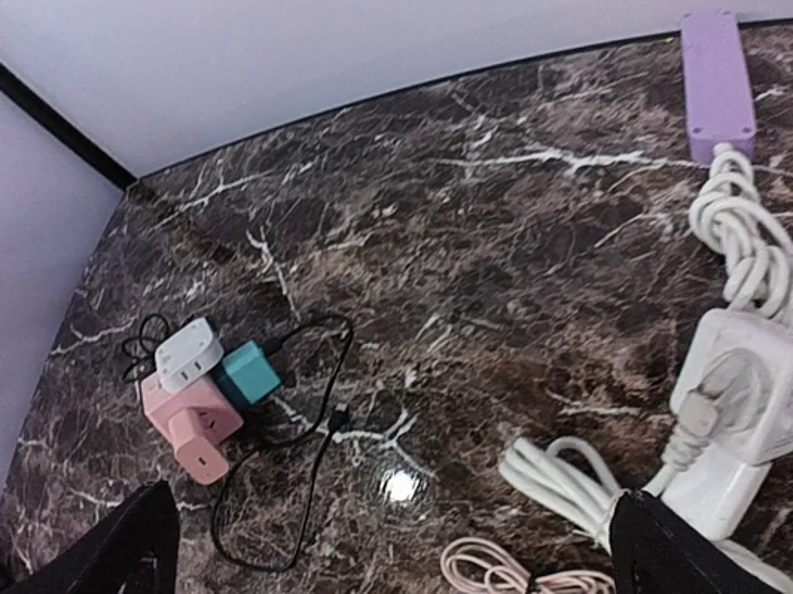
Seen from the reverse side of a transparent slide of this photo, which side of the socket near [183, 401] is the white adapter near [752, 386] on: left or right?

Left.

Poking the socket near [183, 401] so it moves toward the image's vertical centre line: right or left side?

Left.

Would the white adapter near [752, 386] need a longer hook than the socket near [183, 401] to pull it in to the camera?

No.

